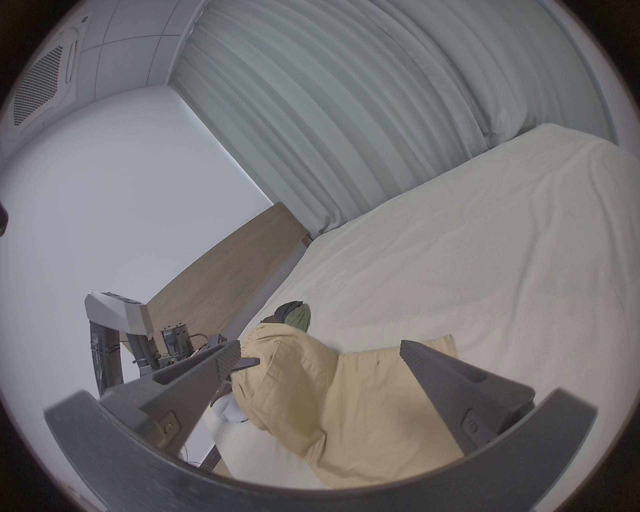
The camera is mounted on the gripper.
- How far is it from the point at (239, 228) over to the point at (407, 141)?
[A] 205.4 cm [B] 123.1 cm
- [B] 123.1 cm
- Not the pixel distance, the real one: how far is the point at (273, 177) from the point at (260, 123)?
[A] 45.7 cm [B] 230.2 cm [C] 78.4 cm [D] 134.3 cm
- [A] 45.7 cm
- Am I right that the point at (229, 258) is closer to the camera than the point at (273, 177), or not?
[A] No [B] Yes
- [B] Yes
- Estimate, in the real 3D scene, the distance from the point at (216, 193) to the point at (359, 331).
[A] 65.5 cm [B] 136.8 cm [C] 31.3 cm [D] 15.0 cm
- [B] 136.8 cm
